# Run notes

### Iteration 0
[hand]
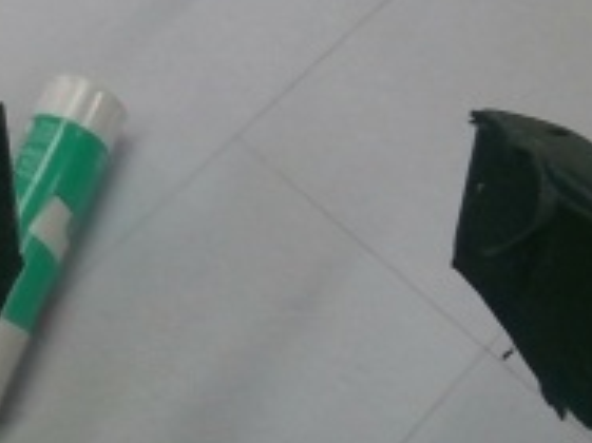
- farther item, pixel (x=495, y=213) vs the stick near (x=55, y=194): the stick near (x=55, y=194)

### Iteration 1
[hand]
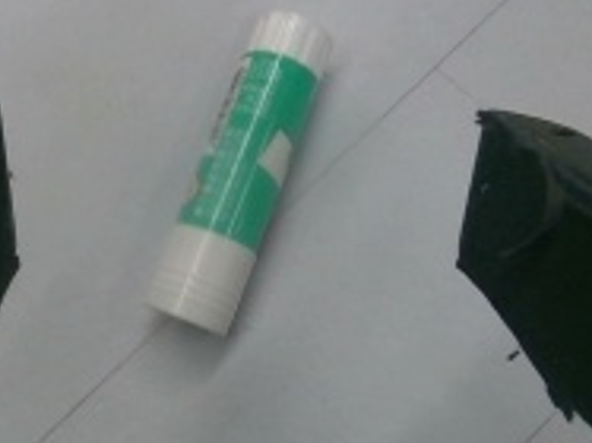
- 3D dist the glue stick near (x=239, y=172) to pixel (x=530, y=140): 10.4cm
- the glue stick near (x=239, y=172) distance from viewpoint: 19.4cm

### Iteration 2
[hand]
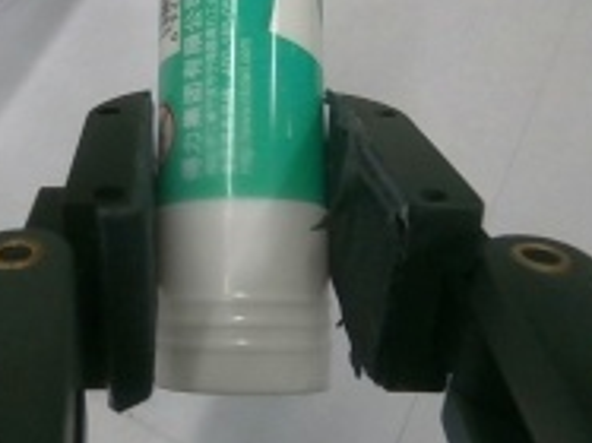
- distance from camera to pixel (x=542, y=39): 22.8cm
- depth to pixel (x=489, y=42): 22.6cm
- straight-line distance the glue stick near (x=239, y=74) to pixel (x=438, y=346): 4.1cm
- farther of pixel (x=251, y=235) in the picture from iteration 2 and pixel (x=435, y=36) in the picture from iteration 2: pixel (x=435, y=36) in the picture from iteration 2
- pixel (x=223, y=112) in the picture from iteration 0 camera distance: 21.0cm
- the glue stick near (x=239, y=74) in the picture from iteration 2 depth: 8.7cm
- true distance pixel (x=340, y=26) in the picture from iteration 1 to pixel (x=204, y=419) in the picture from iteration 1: 13.0cm
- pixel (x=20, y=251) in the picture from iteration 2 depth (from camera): 7.4cm
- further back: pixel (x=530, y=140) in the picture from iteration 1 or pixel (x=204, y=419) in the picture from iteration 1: pixel (x=204, y=419) in the picture from iteration 1
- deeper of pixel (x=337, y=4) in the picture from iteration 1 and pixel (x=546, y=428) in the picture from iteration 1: pixel (x=337, y=4) in the picture from iteration 1
